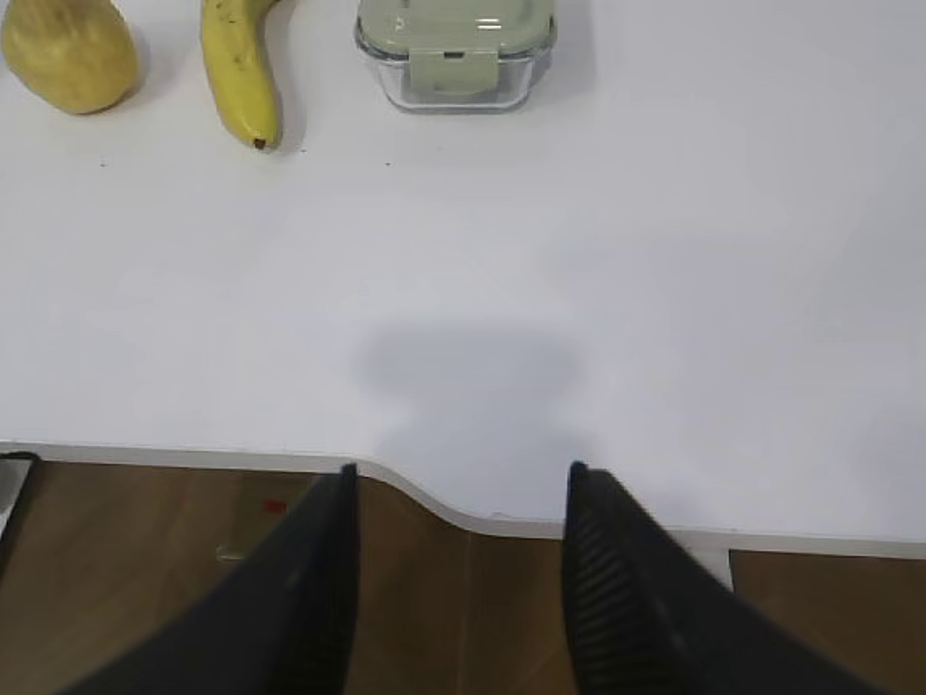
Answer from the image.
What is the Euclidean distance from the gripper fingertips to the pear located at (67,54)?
41.6 cm.

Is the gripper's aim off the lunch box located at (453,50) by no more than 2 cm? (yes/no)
No.

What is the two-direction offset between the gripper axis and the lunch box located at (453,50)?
0.4 cm to the right and 4.8 cm up.

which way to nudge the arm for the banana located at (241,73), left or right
Left.

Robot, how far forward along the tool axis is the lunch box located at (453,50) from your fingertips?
33.3 cm.

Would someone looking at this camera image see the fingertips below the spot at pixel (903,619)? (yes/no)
No.

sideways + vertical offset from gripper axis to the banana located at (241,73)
11.0 cm to the left and 3.5 cm up.

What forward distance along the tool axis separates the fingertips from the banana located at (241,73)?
36.0 cm.

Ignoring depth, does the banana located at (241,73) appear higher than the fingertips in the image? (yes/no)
Yes.

